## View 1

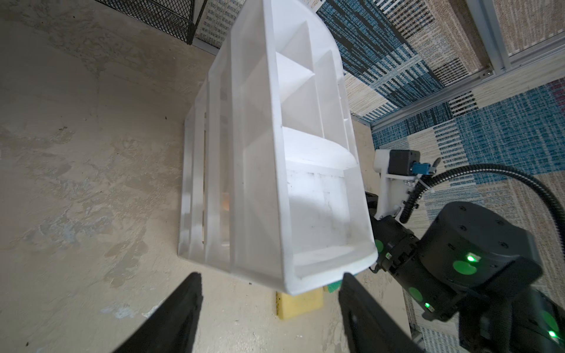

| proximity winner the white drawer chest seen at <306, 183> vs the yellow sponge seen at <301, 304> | the white drawer chest |
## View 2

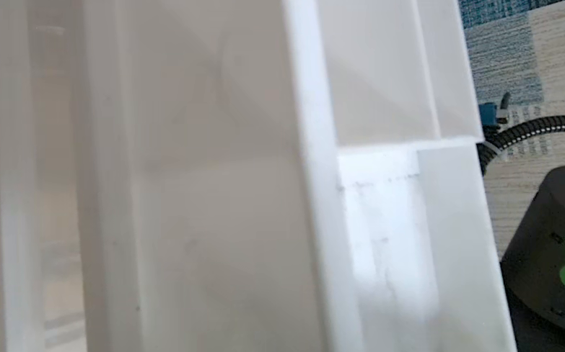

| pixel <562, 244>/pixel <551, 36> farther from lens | pixel <551, 36> |
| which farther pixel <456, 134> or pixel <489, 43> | pixel <489, 43> |
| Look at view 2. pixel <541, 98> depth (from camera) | 80.7 cm |
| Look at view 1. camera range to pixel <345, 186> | 24.2 cm |
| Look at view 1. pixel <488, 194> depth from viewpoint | 57.7 cm |
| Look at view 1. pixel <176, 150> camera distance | 34.9 cm |
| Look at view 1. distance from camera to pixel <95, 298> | 24.8 cm |
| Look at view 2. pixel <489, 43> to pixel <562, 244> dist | 63.0 cm |
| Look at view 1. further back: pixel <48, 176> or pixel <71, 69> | pixel <71, 69> |
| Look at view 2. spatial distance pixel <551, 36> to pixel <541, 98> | 8.4 cm |
